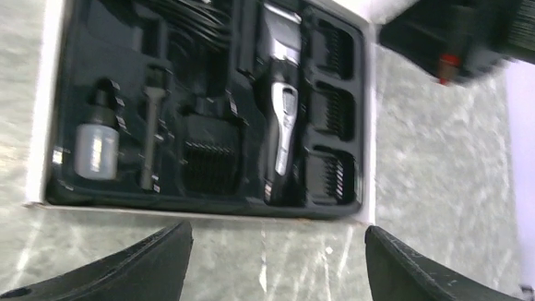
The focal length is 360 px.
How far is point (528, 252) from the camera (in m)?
0.732
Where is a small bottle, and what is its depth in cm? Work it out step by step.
Pixel: (97, 136)
Endpoints: (94, 179), (100, 90)
Size in pixels = √((100 - 94)² + (179 - 90)²) = 89 px
True size ≈ 5.4 cm
Depth = focal length × true size / size in pixels = 360 × 5.4 / 89 = 21.8 cm
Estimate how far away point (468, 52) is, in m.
0.219
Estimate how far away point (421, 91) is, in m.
0.528
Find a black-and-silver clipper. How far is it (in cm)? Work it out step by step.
Pixel: (279, 43)
Endpoints: (271, 203), (281, 9)
Size in pixels = √((281 - 271)² + (203 - 9)²) = 194 px
True size ≈ 17.7 cm
Depth = focal length × true size / size in pixels = 360 × 17.7 / 194 = 32.8 cm
